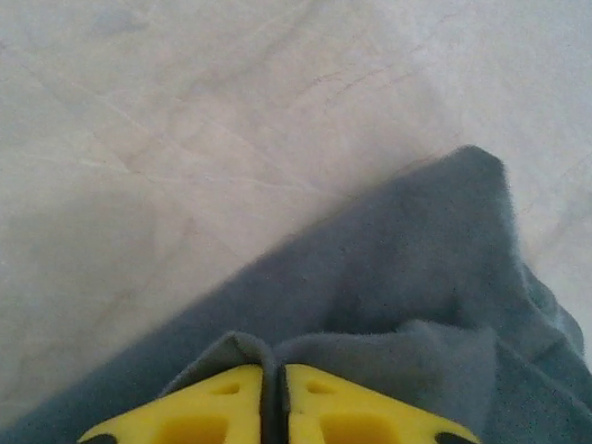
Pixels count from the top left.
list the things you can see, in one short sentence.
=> there's a dark blue-grey cloth, a pale veined surface and two yellow gripper fingers.
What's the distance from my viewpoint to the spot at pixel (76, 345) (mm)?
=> 101 mm
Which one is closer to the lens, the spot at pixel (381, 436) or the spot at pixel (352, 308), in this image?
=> the spot at pixel (381, 436)
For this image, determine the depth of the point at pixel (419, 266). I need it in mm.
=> 133 mm
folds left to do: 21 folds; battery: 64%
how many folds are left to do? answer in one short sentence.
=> there are 21 folds left to do.
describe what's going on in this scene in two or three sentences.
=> a dark blue-grey piece of fabric is lying on a pale, marble-looking surface with faint veins. two yellow gripper fingers are at the bottom of the view, with a fold of the fabric bunched up between them.
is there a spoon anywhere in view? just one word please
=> no
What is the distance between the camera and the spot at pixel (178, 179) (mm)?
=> 112 mm
